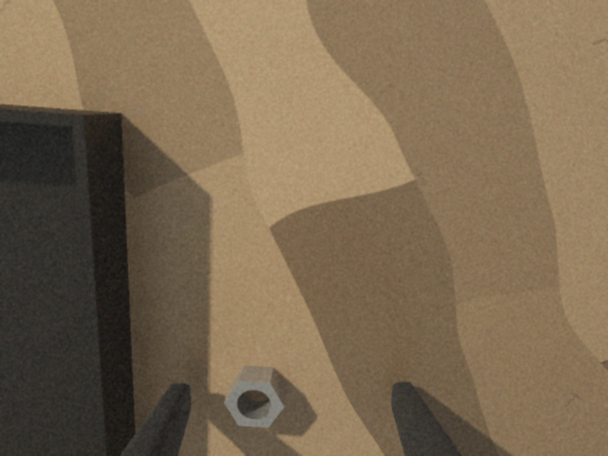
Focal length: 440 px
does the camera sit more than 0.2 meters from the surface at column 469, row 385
no

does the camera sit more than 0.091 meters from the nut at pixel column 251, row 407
yes

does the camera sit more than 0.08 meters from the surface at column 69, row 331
yes

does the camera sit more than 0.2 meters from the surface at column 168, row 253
no

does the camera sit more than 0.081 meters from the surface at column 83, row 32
yes

